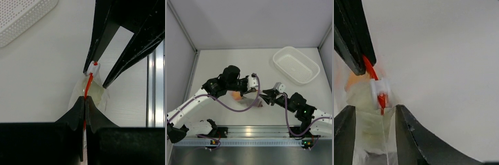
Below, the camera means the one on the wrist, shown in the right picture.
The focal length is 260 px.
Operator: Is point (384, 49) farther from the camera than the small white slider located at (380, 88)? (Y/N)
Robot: Y.
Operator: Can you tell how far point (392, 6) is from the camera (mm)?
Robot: Looks like 684 millimeters.
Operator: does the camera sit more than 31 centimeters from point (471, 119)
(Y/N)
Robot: Y.
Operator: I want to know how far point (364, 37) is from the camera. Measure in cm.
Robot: Estimated at 14 centimeters.
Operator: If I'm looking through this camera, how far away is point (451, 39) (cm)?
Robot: 61 centimeters from the camera.
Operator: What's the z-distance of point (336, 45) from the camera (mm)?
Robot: Maybe 155 millimeters.
